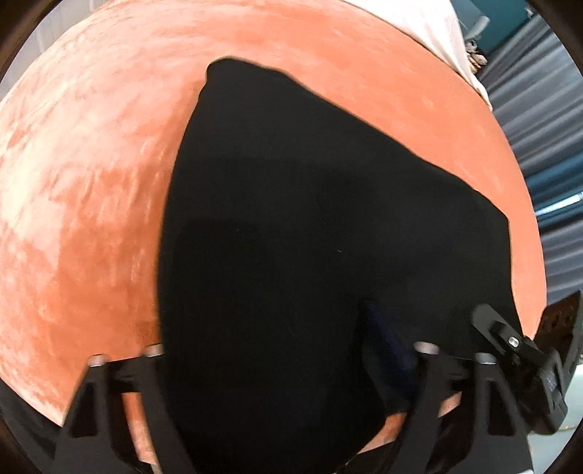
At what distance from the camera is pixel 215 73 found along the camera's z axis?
0.147 metres

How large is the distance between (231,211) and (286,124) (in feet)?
0.260

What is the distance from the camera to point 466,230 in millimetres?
185

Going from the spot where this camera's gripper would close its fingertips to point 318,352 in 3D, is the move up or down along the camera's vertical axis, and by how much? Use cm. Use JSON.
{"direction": "down", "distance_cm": 2.0}

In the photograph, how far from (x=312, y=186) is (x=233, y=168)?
1.94 inches

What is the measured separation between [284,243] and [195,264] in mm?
47

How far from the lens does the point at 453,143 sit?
28.1 centimetres

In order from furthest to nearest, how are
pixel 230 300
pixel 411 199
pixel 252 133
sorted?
pixel 411 199 → pixel 252 133 → pixel 230 300

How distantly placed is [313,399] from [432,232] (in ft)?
0.509

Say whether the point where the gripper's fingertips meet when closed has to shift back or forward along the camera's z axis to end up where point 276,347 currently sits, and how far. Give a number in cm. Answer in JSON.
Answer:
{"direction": "back", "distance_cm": 2.9}

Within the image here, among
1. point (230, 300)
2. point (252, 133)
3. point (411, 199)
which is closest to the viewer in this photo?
point (230, 300)

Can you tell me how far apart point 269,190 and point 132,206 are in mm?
87

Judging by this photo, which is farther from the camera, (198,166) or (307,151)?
(307,151)

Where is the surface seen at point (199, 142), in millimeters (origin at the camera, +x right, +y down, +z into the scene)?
(-60, -66, 125)

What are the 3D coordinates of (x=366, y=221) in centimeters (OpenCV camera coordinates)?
(4.9, -1.6, 14.4)

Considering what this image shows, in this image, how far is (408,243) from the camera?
0.151 metres

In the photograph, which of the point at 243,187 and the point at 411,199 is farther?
the point at 411,199

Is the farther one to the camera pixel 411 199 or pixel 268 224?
pixel 411 199

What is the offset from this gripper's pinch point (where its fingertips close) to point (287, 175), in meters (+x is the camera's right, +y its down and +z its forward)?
(-0.003, -0.077, 0.003)

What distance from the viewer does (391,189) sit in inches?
6.27

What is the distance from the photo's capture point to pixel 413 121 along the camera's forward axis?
9.55 inches

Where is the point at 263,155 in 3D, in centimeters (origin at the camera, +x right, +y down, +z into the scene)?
(-1.9, -5.7, 13.3)

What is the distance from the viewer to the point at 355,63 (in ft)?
0.802

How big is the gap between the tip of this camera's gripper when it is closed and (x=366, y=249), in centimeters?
5.8

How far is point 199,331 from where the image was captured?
0.310 feet

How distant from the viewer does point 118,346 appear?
91mm

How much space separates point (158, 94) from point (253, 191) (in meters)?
0.137
